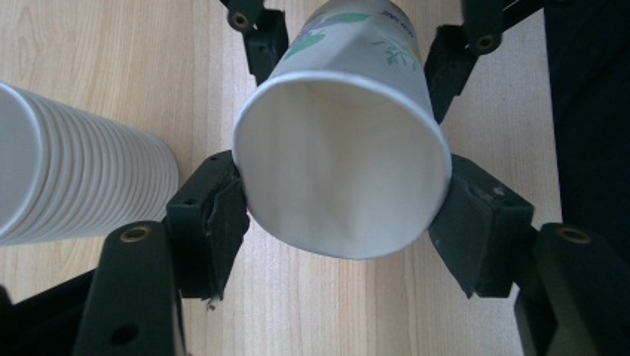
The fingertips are 95 millimeters off the table.
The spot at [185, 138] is 0 millimeters above the table.
